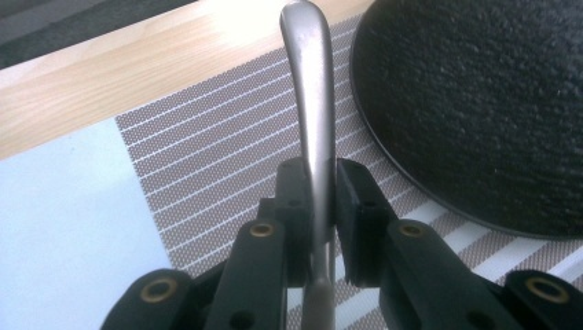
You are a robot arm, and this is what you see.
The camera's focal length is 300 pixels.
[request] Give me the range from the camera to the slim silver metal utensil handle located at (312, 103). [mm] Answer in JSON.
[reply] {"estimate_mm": 102}
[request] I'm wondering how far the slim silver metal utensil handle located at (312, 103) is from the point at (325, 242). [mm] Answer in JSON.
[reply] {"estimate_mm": 46}
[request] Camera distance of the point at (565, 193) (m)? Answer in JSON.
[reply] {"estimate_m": 0.177}
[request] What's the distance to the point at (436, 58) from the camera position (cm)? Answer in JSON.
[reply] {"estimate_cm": 21.2}
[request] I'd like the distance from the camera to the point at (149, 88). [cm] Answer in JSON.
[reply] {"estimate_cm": 23.6}
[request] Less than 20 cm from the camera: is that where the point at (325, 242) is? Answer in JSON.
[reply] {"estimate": true}
